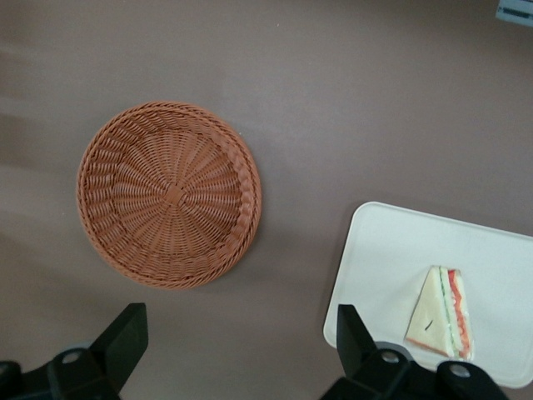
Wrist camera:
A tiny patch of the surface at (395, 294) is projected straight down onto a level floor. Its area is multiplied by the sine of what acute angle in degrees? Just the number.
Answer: 90
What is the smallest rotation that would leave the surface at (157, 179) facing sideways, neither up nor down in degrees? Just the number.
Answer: 88
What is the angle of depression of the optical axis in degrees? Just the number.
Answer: 84
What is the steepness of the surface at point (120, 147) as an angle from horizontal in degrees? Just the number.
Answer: 55
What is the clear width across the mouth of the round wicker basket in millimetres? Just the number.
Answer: 275
